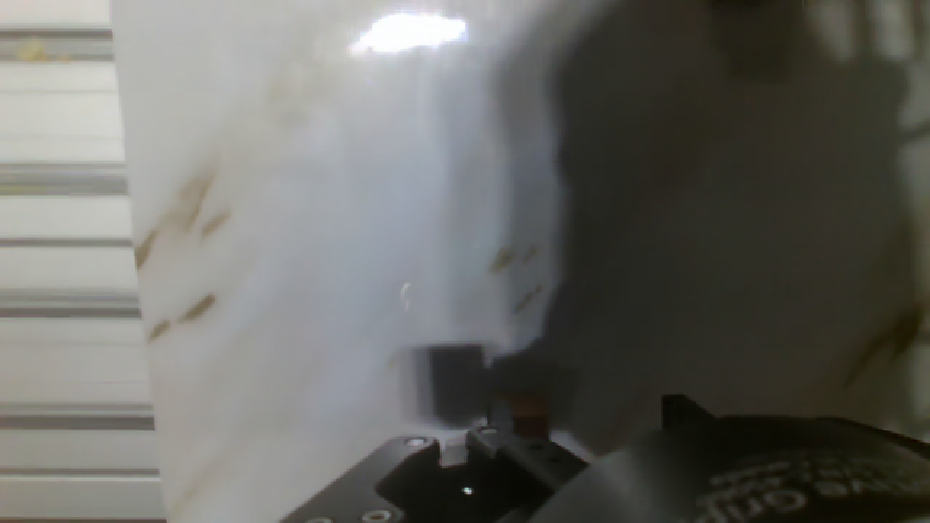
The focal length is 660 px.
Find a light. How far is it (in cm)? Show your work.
Location: (404, 31)
Opposite edges: (365, 33), (465, 33)
Apparent size = 465 - 365 = 100 px
Physical size: about 3.2 cm
Distance = focal length * physical size / apparent size = 660 * 3.2 / 100 = 21.1 cm
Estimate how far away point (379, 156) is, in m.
0.220
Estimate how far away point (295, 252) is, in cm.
22.7
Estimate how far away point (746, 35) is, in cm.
21.1
